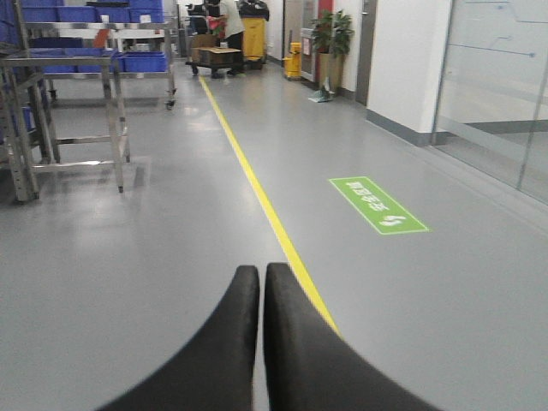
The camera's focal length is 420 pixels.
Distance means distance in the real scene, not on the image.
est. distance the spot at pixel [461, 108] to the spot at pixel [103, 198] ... 8 ft.
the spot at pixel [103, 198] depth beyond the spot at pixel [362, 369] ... 8 ft.
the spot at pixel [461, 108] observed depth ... 10 ft.
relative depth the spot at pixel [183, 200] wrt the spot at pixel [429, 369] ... 4 ft.
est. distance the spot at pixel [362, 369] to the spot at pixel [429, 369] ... 5 ft.
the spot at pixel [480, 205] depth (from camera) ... 8 ft.
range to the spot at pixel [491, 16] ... 9 ft.
